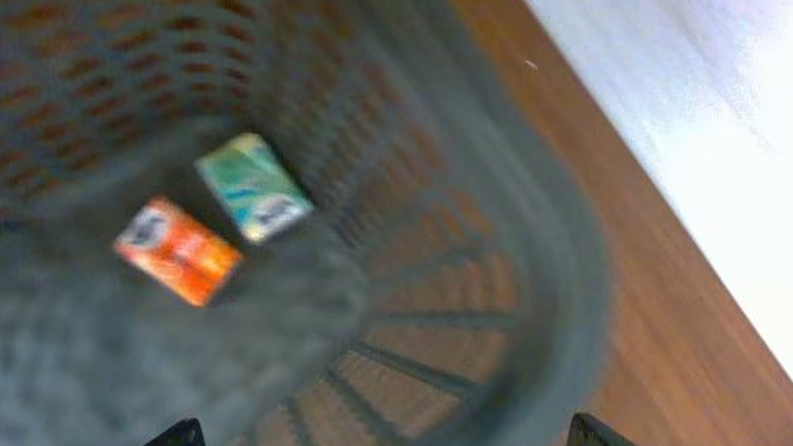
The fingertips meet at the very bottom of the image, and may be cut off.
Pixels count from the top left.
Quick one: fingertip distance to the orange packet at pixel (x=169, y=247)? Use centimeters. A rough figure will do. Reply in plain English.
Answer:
The orange packet at pixel (x=169, y=247) is located 32 centimeters from the end effector's fingertips.
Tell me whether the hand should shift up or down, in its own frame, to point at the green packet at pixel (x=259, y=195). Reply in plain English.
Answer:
For pointing at the green packet at pixel (x=259, y=195), the required vertical shift in the gripper's own frame is down.
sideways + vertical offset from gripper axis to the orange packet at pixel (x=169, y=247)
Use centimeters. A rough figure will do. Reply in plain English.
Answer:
The in-plane displacement from the gripper axis to the orange packet at pixel (x=169, y=247) amounts to 16 centimeters left and 8 centimeters down.
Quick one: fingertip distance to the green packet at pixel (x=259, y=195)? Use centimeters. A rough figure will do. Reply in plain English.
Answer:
The green packet at pixel (x=259, y=195) is located 32 centimeters from the end effector's fingertips.
